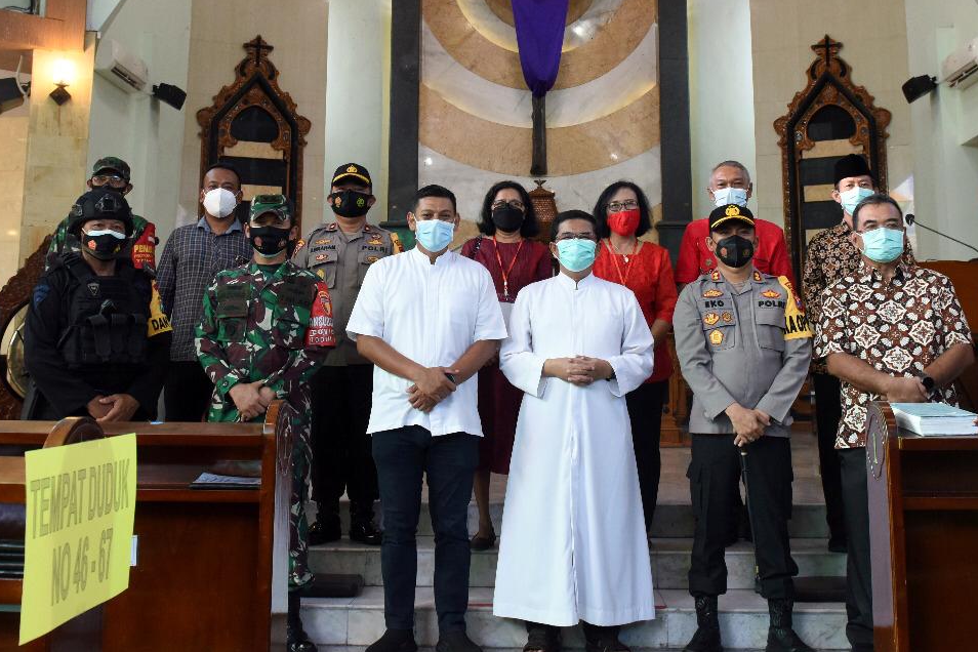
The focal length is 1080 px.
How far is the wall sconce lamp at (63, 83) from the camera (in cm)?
638.3
